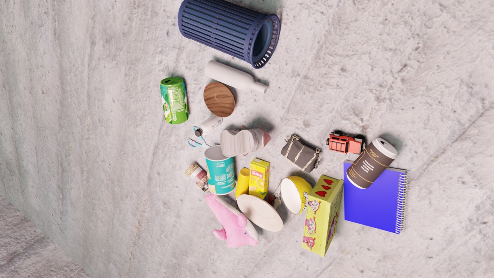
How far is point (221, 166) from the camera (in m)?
1.181
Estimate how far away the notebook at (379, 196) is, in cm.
100.7
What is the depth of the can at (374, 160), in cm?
92.1
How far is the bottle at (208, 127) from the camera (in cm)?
115.1
